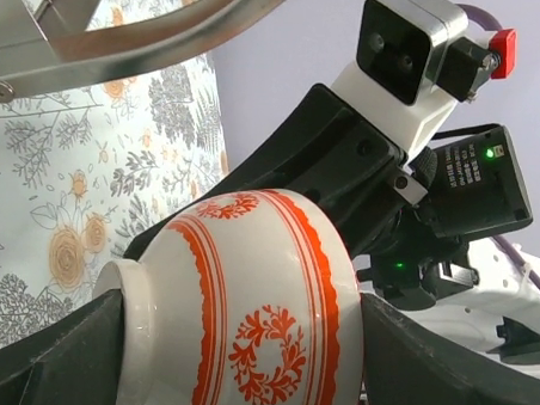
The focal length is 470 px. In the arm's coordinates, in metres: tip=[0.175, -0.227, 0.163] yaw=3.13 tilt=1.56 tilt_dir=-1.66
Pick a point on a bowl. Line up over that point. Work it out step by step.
Bowl: pixel (244, 362)
Where the gripper would land: left of the image
Gap right in the image ≈ -0.010 m (measured parallel to the ground, though from here the point appears right of the landing spot)
Gap up in the image ≈ -0.024 m
Image right, in the arm's axes = (cos(yaw), sin(yaw)) = (cos(3.13), sin(3.13)) = (-1.000, 0.012)
Image up, in the arm's axes = (-sin(yaw), cos(yaw)) = (-0.012, -1.000)
Move = gap right × image right + gap up × image up = -0.010 × (-1.000, 0.012) + (-0.024) × (-0.012, -1.000) = (0.010, 0.024) m
Target = tip + move = (0.175, -0.227) + (0.010, 0.024) = (0.185, -0.203) m
Distance to move = √(0.010² + 0.024²) = 0.026 m
Lined up to begin with (within 0.02 m)? 0.026 ≥ 0.02, so no
